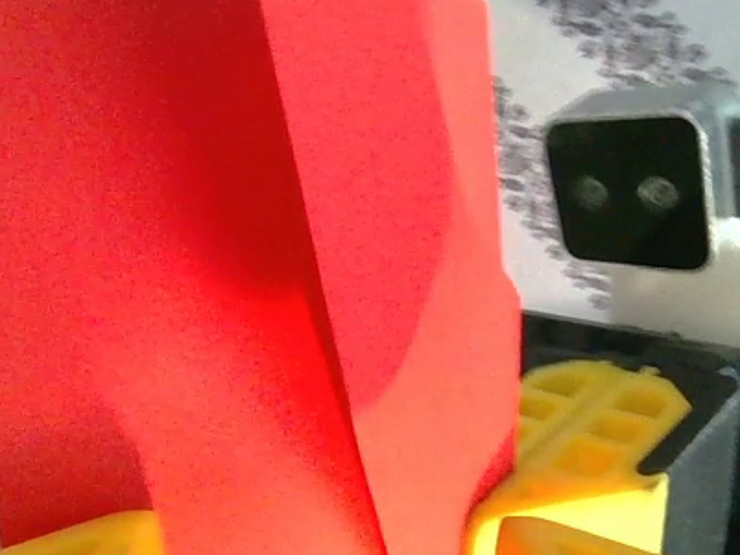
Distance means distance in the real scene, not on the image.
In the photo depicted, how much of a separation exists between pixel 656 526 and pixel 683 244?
7.4 centimetres

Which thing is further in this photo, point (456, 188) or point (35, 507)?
point (456, 188)

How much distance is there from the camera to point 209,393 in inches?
3.86

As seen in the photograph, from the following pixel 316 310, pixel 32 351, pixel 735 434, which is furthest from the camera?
pixel 735 434

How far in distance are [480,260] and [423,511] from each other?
0.045 m

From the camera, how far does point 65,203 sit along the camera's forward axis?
0.278 ft

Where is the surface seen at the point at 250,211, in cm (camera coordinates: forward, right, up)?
(10.1, -1.7, 0.9)

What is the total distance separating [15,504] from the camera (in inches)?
3.23

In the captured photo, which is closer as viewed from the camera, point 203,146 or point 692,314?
point 203,146

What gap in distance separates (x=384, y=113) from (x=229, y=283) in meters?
0.032

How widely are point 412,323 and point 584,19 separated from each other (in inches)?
22.83

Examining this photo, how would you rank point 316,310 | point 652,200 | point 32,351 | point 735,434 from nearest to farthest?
point 32,351 → point 316,310 → point 735,434 → point 652,200

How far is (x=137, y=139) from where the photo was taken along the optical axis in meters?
0.090

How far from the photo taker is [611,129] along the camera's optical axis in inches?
7.10

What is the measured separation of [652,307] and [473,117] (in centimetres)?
10.3

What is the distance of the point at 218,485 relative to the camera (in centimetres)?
9.9

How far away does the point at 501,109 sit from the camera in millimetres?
665

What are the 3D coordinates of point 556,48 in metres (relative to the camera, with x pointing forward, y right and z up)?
(0.635, 0.159, 0.197)

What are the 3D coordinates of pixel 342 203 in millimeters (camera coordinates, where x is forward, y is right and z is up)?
(97, -4, 10)

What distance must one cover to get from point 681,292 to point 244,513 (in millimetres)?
140

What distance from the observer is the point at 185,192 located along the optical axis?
0.095 meters

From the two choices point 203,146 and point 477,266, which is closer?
point 203,146

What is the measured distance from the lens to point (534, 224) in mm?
680
